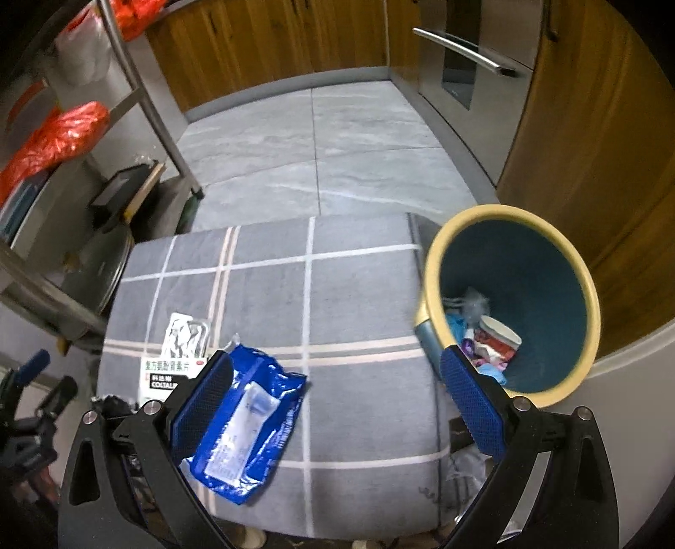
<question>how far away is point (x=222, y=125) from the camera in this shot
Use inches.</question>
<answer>42.4 inches from the camera.</answer>
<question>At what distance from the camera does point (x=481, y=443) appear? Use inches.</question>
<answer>That's 2.5 inches.</answer>
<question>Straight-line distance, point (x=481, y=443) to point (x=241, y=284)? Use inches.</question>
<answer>12.5 inches</answer>
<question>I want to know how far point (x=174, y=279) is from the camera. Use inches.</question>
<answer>It's about 13.5 inches away.</answer>
